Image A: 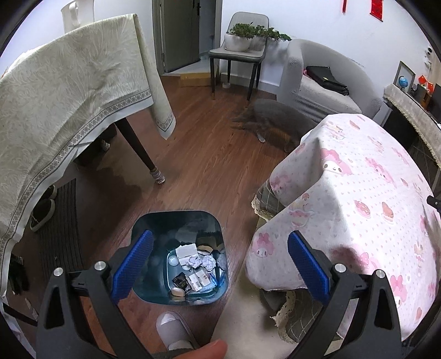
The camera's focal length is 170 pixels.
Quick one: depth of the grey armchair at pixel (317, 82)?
Around 35.4 inches.

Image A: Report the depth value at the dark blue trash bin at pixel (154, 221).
Around 16.5 inches.

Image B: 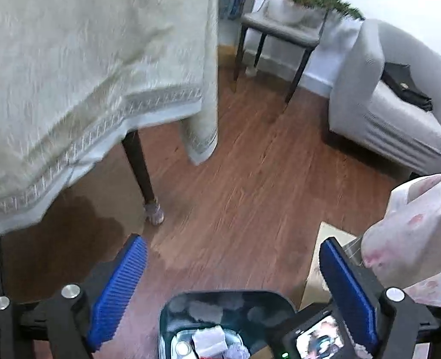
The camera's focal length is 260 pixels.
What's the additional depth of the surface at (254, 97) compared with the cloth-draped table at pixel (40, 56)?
Around 48.4 inches.

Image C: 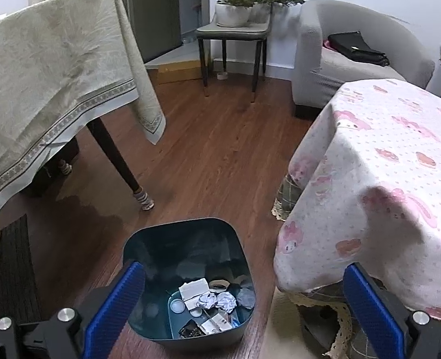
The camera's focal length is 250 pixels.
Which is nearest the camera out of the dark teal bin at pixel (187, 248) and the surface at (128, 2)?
The dark teal bin at pixel (187, 248).

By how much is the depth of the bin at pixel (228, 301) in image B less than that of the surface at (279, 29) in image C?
41.4 inches.

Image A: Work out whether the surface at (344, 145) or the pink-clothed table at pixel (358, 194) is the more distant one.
The surface at (344, 145).

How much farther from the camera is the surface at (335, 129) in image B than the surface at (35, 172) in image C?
30.4 inches.

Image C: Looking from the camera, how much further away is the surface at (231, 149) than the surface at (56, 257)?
Around 14.5 inches.

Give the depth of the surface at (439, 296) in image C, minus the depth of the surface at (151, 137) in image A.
-33.5 inches.

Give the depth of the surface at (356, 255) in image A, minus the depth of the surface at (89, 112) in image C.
-13.8 inches.

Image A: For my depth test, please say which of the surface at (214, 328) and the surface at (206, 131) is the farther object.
The surface at (206, 131).

